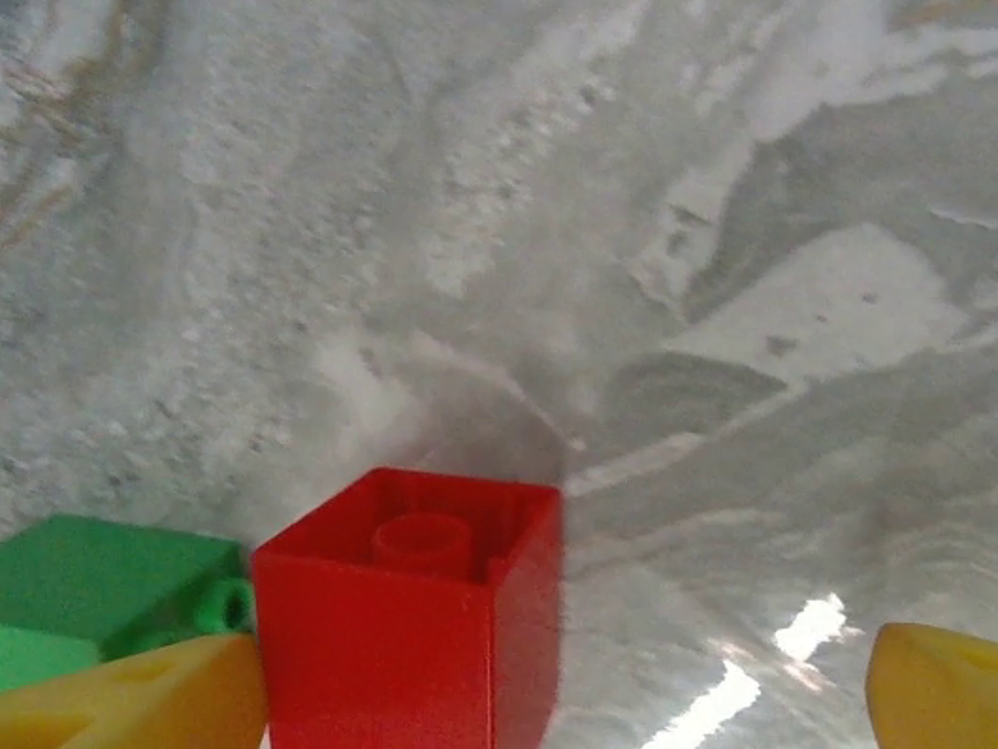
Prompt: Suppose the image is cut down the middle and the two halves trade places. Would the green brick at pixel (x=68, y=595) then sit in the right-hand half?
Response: yes

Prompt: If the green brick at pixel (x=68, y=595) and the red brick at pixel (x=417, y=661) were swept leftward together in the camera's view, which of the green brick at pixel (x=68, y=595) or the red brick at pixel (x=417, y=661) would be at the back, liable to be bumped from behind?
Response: the red brick

